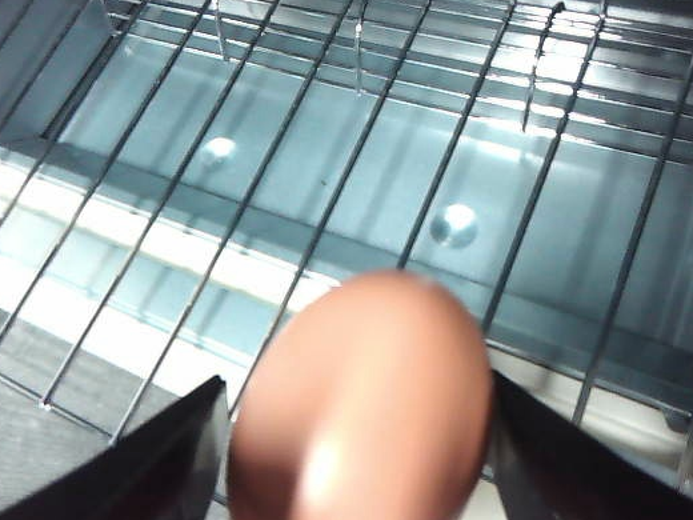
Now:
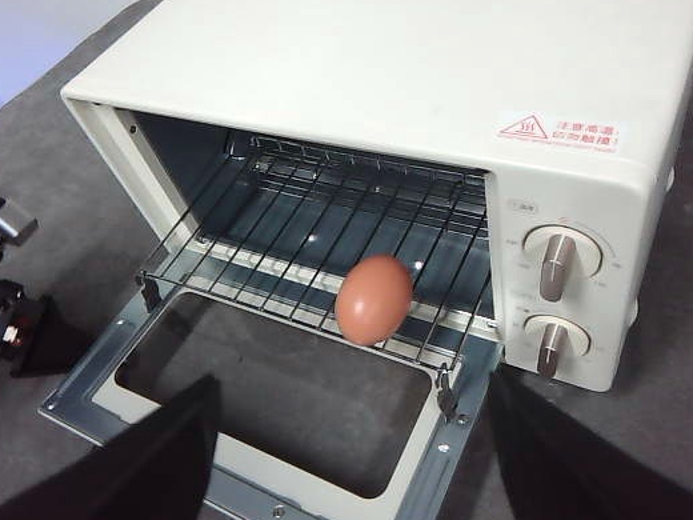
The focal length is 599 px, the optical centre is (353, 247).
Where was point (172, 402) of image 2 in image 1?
on the gripper
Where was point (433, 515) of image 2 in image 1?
out of view
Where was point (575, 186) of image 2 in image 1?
out of view
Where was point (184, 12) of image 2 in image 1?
out of view
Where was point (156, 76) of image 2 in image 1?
out of view
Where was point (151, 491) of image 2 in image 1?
on the gripper
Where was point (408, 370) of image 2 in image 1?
hidden
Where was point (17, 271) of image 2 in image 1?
out of view
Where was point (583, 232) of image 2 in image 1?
out of view
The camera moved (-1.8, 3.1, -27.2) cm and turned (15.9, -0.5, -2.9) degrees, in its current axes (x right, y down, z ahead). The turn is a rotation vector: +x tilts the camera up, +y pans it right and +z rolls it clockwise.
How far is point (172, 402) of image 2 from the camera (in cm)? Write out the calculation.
Match in image 1: it moves with the camera, so can't triangulate
Depth ≈ 10.7 cm
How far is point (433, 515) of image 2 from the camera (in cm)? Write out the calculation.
Match in image 1: out of view, so can't triangulate
Depth ≈ 36.5 cm
